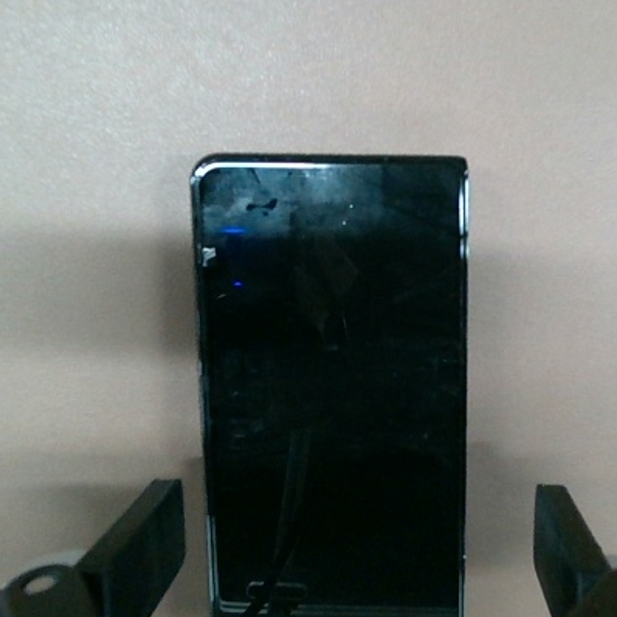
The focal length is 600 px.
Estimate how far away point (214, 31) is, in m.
0.150
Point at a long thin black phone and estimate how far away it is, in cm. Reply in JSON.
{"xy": [329, 259], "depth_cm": 14.0}
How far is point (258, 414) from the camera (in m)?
0.145
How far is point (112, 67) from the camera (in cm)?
14.5
